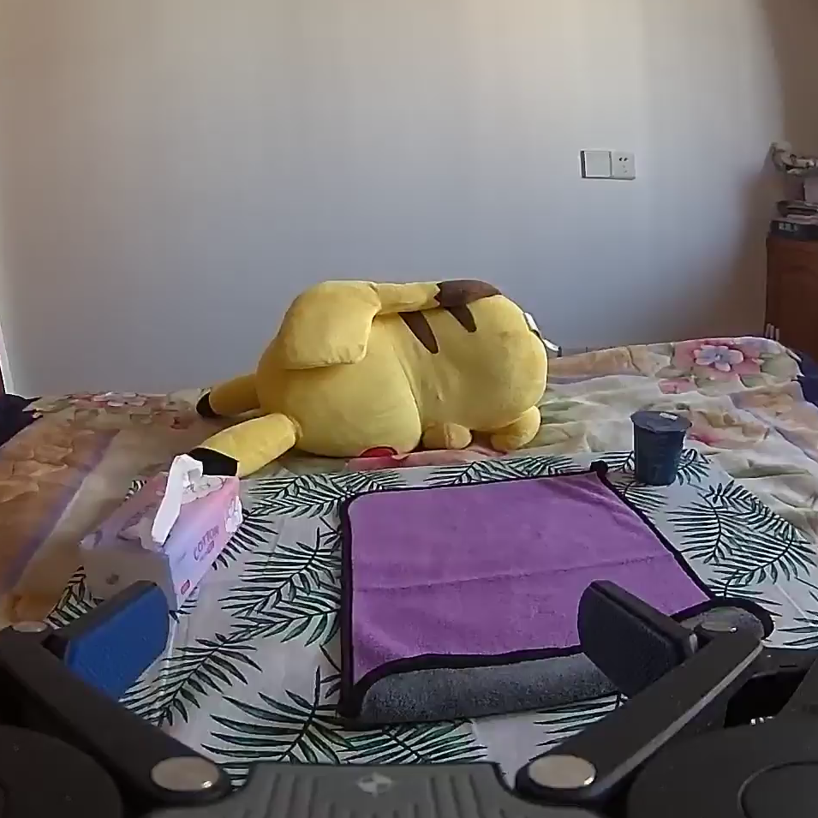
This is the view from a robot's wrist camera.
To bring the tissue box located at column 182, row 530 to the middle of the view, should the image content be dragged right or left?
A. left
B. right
B. right
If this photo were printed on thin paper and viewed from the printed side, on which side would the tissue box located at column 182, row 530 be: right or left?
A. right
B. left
B. left
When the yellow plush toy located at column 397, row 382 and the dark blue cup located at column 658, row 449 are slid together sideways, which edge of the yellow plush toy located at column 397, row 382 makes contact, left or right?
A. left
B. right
B. right
